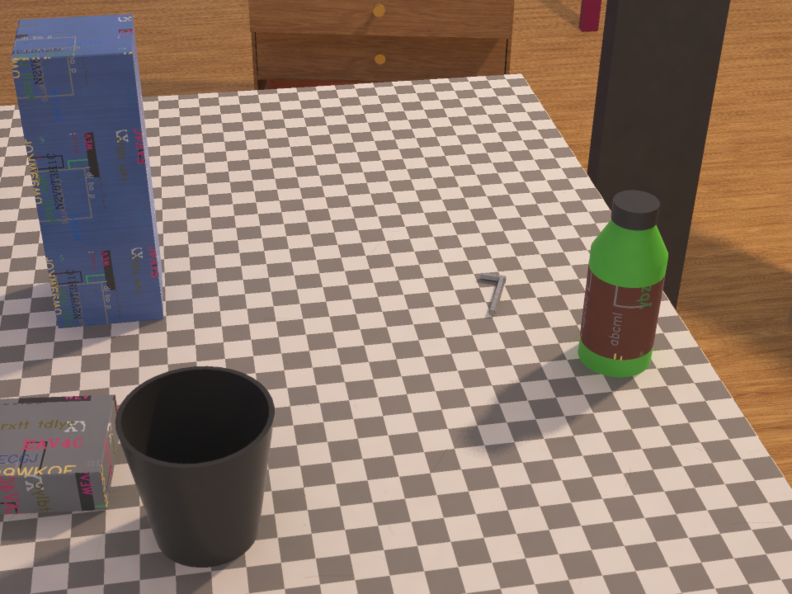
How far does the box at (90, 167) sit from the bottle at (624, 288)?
~0.361 metres.

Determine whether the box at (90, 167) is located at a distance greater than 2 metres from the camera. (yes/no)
No.

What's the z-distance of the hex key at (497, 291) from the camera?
~0.898 metres.

